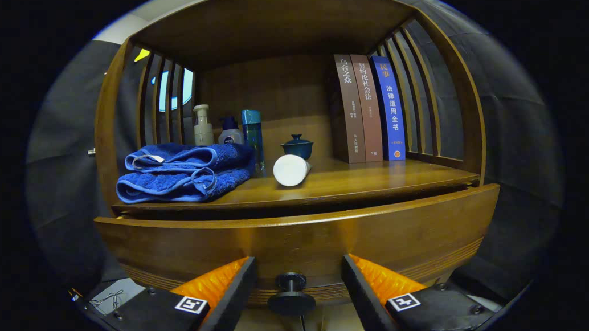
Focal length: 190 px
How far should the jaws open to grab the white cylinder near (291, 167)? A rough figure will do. 37 millimetres
